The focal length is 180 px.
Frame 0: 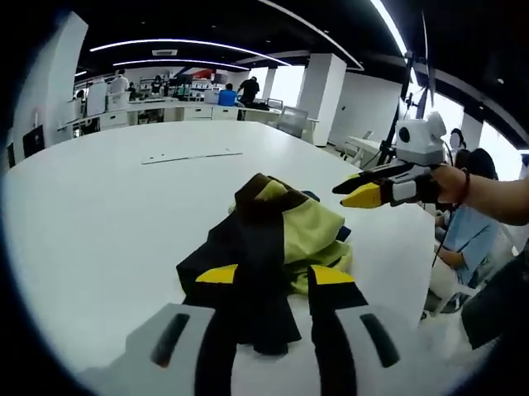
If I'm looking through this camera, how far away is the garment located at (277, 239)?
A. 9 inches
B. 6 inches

B. 6 inches

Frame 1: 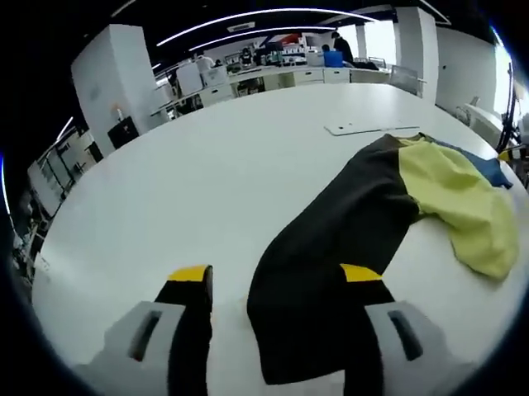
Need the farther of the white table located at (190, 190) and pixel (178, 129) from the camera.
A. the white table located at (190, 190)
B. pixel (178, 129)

B. pixel (178, 129)

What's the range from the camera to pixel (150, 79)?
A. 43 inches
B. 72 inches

B. 72 inches

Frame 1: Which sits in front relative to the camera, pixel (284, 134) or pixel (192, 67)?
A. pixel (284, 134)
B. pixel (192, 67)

A. pixel (284, 134)

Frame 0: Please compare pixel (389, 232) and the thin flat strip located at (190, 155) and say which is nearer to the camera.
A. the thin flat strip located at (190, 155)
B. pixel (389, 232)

B. pixel (389, 232)

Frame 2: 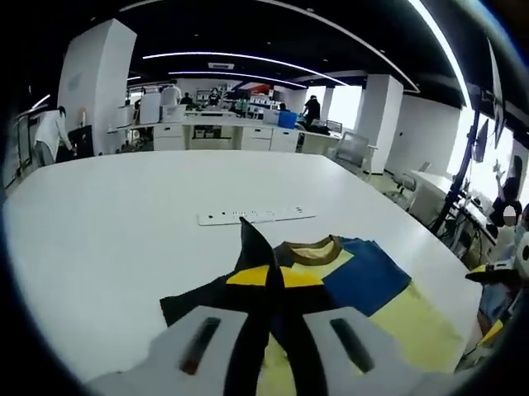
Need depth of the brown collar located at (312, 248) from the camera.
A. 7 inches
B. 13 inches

B. 13 inches

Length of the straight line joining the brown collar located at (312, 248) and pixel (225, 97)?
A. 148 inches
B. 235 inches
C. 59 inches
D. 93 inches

B. 235 inches

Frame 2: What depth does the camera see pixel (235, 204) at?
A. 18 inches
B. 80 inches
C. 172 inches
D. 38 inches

A. 18 inches

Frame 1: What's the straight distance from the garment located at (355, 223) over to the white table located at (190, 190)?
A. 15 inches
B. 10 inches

B. 10 inches

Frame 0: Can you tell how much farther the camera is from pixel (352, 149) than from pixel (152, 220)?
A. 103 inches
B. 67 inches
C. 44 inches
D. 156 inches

A. 103 inches

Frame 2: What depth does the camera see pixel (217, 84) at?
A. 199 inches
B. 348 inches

A. 199 inches

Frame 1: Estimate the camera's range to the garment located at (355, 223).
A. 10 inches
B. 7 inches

B. 7 inches

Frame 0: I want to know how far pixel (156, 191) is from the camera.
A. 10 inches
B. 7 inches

A. 10 inches

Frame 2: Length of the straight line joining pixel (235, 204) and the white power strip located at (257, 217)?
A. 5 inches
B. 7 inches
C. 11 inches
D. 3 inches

D. 3 inches

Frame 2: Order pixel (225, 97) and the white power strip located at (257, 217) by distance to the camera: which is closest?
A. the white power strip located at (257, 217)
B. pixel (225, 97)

A. the white power strip located at (257, 217)

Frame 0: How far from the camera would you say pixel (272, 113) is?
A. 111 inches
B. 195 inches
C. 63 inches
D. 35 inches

A. 111 inches

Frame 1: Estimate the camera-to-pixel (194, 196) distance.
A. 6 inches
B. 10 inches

B. 10 inches

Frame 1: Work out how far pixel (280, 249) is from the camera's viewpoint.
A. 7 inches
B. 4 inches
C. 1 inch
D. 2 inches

A. 7 inches

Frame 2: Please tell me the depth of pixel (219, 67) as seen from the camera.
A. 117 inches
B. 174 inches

B. 174 inches

